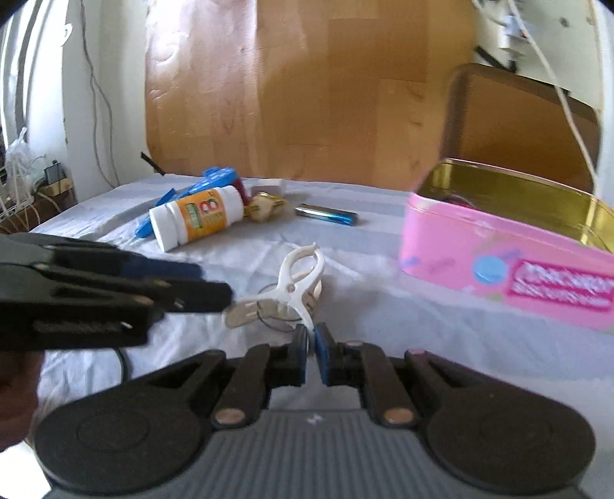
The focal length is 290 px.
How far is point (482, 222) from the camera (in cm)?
17.7
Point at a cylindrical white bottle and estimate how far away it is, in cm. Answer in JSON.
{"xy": [200, 222], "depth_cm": 28.1}
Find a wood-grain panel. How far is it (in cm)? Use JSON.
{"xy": [307, 95], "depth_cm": 45.6}
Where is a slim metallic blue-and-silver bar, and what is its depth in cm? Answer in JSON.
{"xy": [327, 214], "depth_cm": 33.2}
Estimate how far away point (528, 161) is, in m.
0.38
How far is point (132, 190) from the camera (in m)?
0.55
